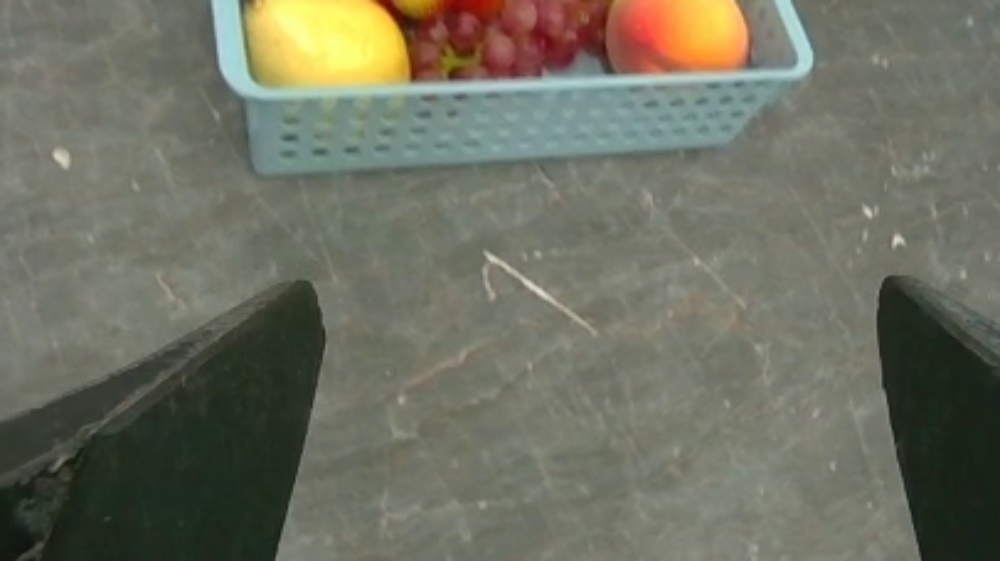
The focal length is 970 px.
- Would the hand remain short of the peach seen at (678,23) following a 18 centimeters forward move along its axis?
- Yes.
- how far in front of the tool tip is the yellow fruit seen at (316,35), along the approach
- About 24.0 centimeters.
- Looking at the image, is the peach seen at (678,23) situated on the gripper's left or right?
- Right.
- Am I to the right of the yellow fruit seen at (316,35), meaning I should slide left?
- Yes.
